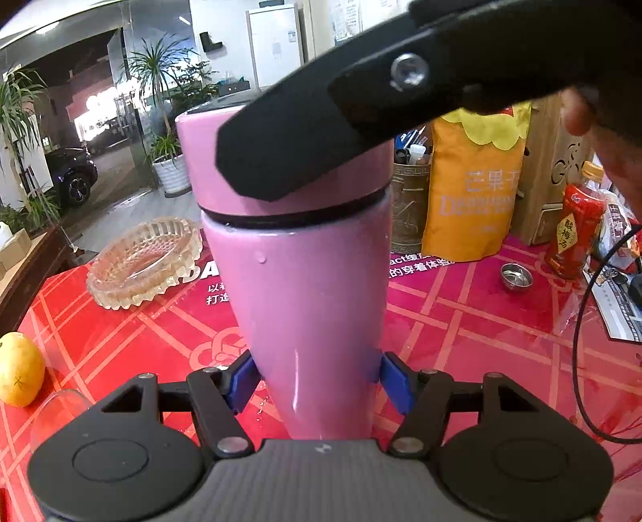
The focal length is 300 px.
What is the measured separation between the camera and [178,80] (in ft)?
7.385

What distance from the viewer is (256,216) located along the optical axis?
2.70 inches

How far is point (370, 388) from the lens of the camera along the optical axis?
12.4cm

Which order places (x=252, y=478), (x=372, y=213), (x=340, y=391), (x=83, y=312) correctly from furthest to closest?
(x=83, y=312), (x=340, y=391), (x=372, y=213), (x=252, y=478)

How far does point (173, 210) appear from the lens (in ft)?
7.901

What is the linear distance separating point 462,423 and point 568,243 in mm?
283

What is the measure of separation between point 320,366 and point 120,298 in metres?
0.340

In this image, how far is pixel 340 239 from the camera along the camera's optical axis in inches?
2.91

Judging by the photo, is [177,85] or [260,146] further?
[177,85]

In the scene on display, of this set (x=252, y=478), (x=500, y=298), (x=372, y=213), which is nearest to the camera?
(x=252, y=478)

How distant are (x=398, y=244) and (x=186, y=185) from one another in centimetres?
286.9

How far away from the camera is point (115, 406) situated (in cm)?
6.8

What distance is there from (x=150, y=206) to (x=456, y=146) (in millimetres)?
3033

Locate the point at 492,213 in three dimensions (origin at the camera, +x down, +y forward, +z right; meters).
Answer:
(-0.089, 0.322, 0.213)

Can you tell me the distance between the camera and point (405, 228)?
357 millimetres

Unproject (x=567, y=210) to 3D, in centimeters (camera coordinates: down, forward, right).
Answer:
(-9.6, 27.9, 31.5)

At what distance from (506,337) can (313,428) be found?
0.239 m

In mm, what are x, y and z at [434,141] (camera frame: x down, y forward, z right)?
(-154, 278, 121)

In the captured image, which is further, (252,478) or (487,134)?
(487,134)

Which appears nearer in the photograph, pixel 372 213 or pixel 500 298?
pixel 372 213

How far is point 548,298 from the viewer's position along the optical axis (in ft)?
0.979

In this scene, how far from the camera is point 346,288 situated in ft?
0.275

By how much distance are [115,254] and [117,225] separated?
261.4 cm
